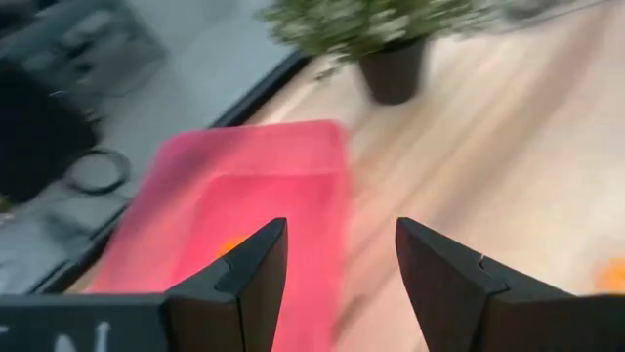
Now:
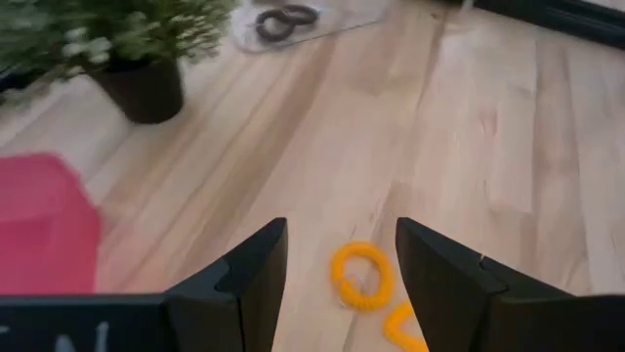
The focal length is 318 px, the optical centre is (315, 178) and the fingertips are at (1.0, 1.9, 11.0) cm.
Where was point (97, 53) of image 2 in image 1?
[391, 32]
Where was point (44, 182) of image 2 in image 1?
[319, 145]
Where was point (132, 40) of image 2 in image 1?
[425, 16]
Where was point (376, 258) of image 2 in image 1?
out of view
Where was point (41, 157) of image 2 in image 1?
[321, 125]
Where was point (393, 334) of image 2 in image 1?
out of view
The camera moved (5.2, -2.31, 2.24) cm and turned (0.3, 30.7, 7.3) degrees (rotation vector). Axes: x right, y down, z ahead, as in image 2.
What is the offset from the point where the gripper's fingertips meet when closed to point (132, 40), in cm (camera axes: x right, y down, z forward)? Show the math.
Same point in image 1: (425, 16)
Lens distortion: small
With the camera's turn undone = (425, 16) rotated by (-0.3, -30.7, -7.3) degrees = (229, 20)
Parallax in x = 229 - 132 = 97 px
Pixels from centre = 229 - 315 = -86 px
Depth = (focal length * move right - pixels from centre * move ahead) / parallax = (318 * 5.2 - (-86) * 2.24) / 97 = (1653.6 - (-192.64)) / 97 = 1846.24 / 97 = 19.0 cm
Right of the camera ≈ -11.1 cm
Down from the camera ≈ -8.4 cm
Offset = (right, down, depth) - fingertips = (-11.1, -8.4, 19.0) - (1.0, 1.9, 11.0) = (-12.1, -10.3, 8.0) cm
Between the fingers? no
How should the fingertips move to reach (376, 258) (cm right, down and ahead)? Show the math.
Same point in image 1: out of view, so can't triangulate
Depth by eye ≈ 27.3 cm
Right of the camera = (x - centre x) * depth / focal length = (376 - 315) * 27.3 / 318 = 5.2 cm
Down from the camera = (y - centre y) * depth / focal length = (258 - 178) * 27.3 / 318 = 6.9 cm
Offset = (right, down, depth) - fingertips = (5.2, 6.9, 27.3) - (1.0, 1.9, 11.0) = (4.2, 5.0, 16.3) cm
Between the fingers? no
